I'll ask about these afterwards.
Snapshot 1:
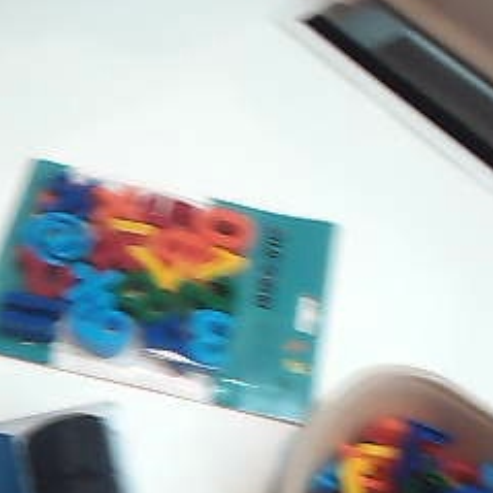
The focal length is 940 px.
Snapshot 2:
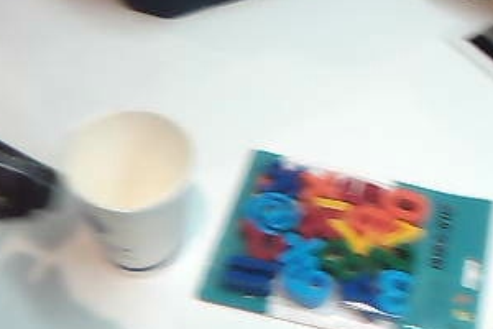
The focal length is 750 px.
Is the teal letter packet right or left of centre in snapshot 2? Right.
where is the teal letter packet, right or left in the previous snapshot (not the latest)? Left.
